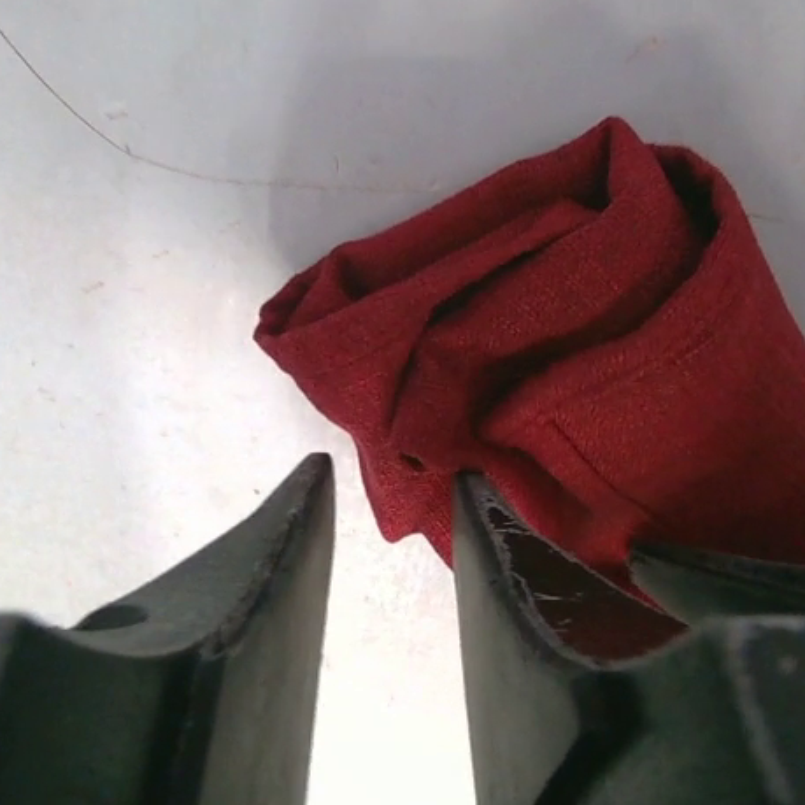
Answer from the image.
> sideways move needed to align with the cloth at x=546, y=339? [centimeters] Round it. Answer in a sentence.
Laterally, the cloth at x=546, y=339 lies away from the gripper tips by 3 cm right.
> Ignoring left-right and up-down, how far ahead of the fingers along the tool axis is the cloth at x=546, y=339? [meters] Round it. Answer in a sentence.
The fingertips would draw level with the cloth at x=546, y=339 after a forward move of 0.01 m.
